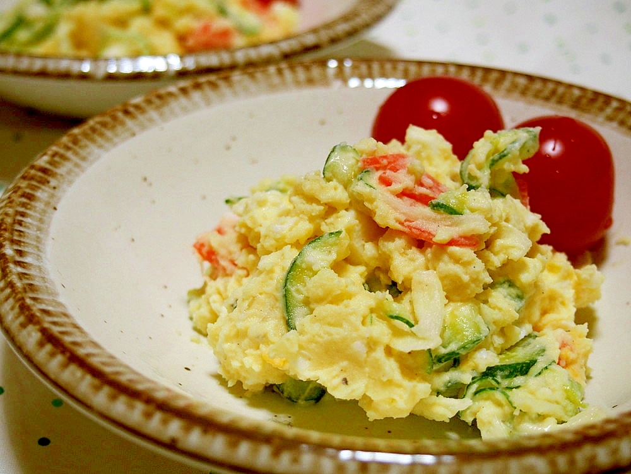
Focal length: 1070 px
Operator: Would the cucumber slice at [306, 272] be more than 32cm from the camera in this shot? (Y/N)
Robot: N
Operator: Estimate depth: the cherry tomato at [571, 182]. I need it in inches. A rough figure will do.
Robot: Around 10in
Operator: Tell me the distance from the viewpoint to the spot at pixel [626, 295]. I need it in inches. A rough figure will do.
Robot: Around 10in
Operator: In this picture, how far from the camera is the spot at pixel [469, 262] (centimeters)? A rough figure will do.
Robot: Around 21cm
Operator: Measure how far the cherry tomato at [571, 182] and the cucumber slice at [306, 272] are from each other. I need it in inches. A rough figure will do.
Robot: Around 3in
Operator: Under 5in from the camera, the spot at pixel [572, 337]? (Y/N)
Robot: N
